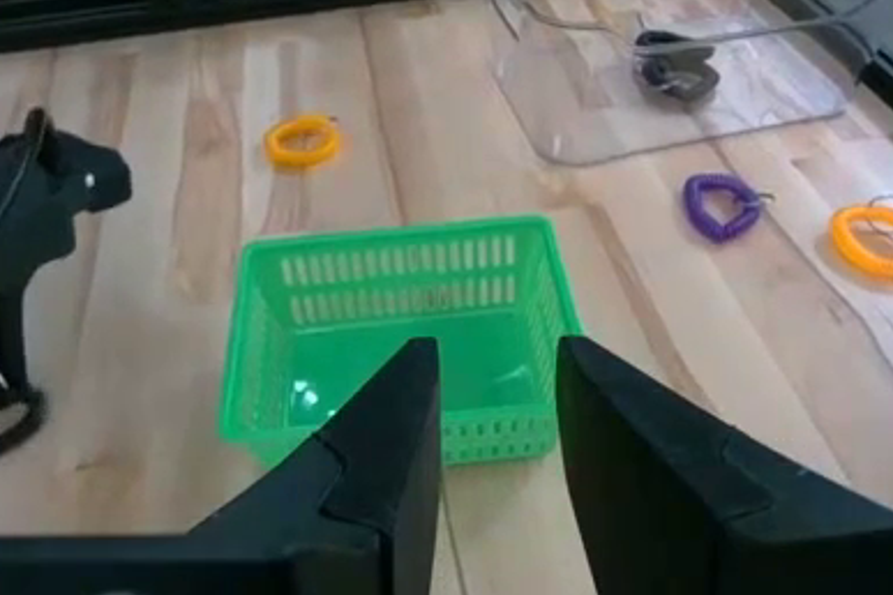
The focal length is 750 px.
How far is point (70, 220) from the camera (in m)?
0.335
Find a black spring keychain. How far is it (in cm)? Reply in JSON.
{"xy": [679, 72], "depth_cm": 45.4}
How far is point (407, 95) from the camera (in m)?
0.560
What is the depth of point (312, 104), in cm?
55.7
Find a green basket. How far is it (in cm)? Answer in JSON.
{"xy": [458, 284], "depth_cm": 39.0}
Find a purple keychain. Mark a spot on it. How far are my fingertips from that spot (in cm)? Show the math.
Where the fingertips would meet: at (515, 376), depth: about 10.9 cm
Purple keychain: at (704, 183), depth: about 46.6 cm
Forward = object depth - fingertip depth = 46.6 - 10.9 = 35.7 cm
Right of the fingertips: about 15.2 cm
Down from the fingertips: about -5.9 cm
Total distance = sqrt(forward^2 + right^2 + down^2) = sqrt(35.7^2 + 15.2^2 + (-5.9)^2) = 39.2 cm
